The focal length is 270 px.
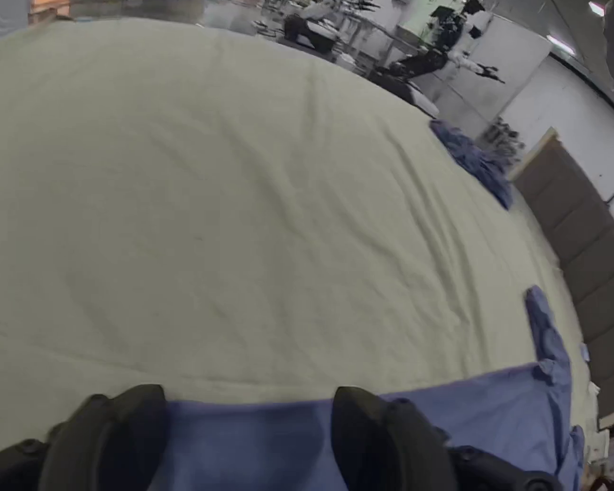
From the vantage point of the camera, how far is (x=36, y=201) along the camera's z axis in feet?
0.31

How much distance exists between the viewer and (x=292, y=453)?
0.299 ft

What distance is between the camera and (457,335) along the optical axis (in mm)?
191

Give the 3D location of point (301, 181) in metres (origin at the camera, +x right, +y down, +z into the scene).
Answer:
(-0.003, -0.049, 0.203)

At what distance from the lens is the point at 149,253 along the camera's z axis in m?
0.11

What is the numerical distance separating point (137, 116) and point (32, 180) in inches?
3.92

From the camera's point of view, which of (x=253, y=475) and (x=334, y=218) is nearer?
(x=253, y=475)

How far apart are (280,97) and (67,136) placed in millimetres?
239

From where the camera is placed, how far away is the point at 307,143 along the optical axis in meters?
0.25

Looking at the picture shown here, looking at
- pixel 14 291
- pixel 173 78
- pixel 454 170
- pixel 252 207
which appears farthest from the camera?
pixel 454 170

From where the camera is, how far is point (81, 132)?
0.14 metres

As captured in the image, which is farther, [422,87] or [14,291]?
[422,87]

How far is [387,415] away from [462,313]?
0.581 feet

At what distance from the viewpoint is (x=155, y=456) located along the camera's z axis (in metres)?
0.07

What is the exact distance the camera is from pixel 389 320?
0.16 meters

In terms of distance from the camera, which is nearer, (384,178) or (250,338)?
(250,338)

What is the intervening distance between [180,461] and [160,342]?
0.162 ft

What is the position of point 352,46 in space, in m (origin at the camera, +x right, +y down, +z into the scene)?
(0.789, -2.852, 3.226)

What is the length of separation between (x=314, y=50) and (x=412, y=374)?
396.4cm

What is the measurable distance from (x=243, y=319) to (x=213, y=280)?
0.078 feet

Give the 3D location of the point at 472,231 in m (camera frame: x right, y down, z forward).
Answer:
(0.231, -0.023, 0.336)

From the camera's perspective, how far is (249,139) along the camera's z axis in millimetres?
209

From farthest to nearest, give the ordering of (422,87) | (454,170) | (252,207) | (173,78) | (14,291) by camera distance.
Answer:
(422,87)
(454,170)
(173,78)
(252,207)
(14,291)
